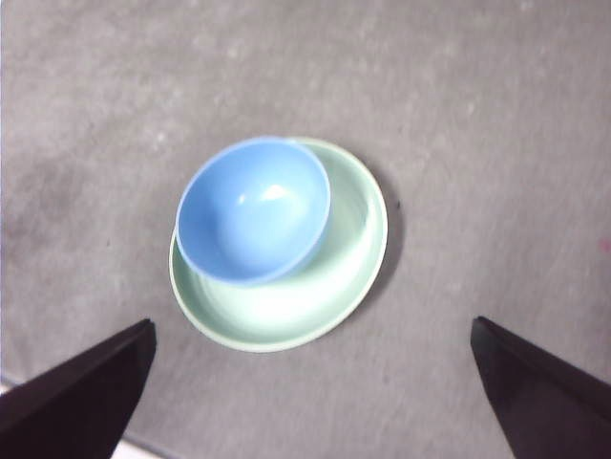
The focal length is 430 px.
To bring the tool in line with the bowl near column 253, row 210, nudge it left.
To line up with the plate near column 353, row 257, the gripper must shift right.
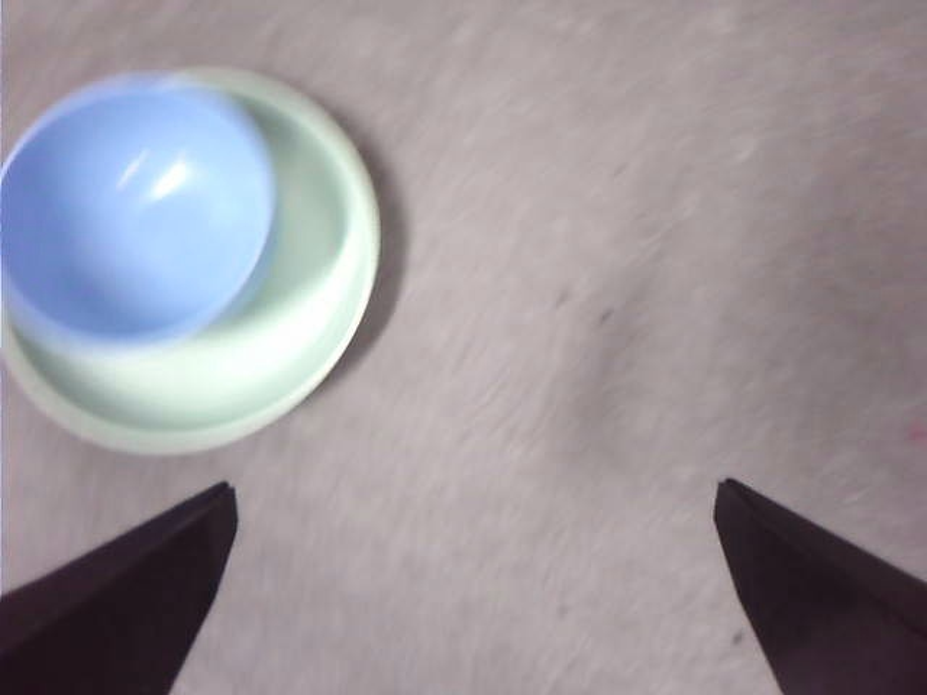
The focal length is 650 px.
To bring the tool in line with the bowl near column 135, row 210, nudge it left.
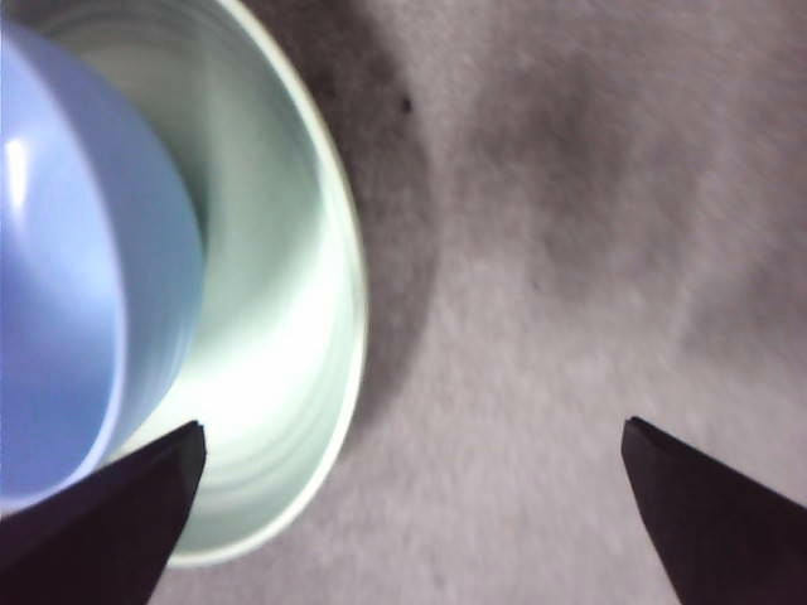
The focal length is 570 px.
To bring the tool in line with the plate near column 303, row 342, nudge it left.
